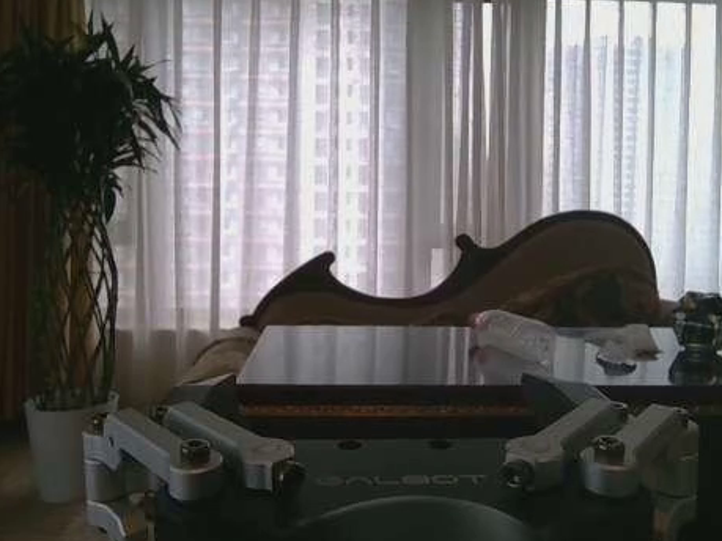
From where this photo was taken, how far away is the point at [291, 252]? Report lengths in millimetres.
3050

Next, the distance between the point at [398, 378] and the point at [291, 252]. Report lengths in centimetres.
222.7

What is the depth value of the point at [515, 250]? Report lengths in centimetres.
252.5

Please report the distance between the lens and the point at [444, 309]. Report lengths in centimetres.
247.6

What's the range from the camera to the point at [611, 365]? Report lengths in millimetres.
962

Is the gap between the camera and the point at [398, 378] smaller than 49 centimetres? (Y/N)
N.

